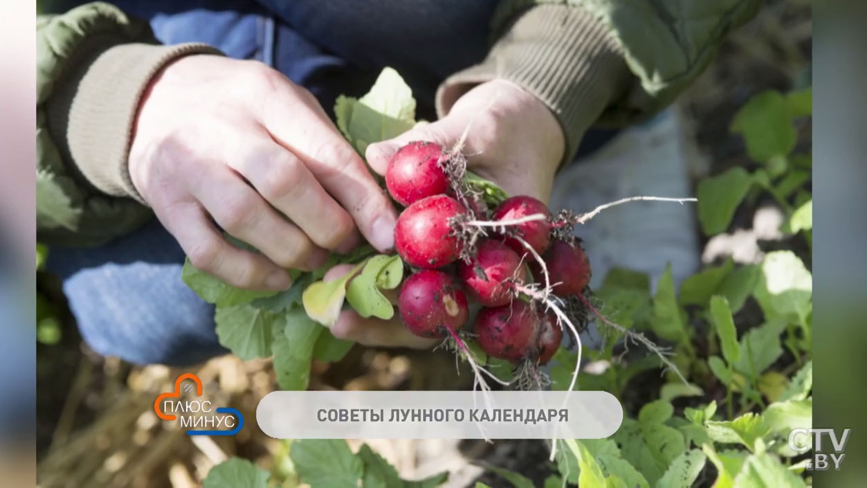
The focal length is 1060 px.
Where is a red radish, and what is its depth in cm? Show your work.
Pixel: (428, 232)
Opposite edges: (414, 265), (443, 195)
Size in the image = √((443 - 414)² + (265 - 195)²) = 76 px
Actual size ≈ 3.8 cm
Distance from the camera = focal length × actual size / size in the image = 1060 × 3.8 / 76 = 53.0 cm
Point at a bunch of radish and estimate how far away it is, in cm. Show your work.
Pixel: (482, 260)
Opposite edges: (390, 161), (558, 345)
Size in the image = √((558 - 390)² + (345 - 161)²) = 249 px
Actual size ≈ 12.8 cm
Distance from the camera = focal length × actual size / size in the image = 1060 × 12.8 / 249 = 54.5 cm
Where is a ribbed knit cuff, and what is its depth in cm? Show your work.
Pixel: (107, 106)
Opposite edges: (79, 172), (135, 44)
Size in the image = √((135 - 79)² + (172 - 44)²) = 140 px
Actual size ≈ 8.2 cm
Distance from the camera = focal length × actual size / size in the image = 1060 × 8.2 / 140 = 62.1 cm
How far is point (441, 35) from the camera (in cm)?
69.4
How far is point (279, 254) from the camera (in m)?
0.573
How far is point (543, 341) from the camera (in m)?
0.568
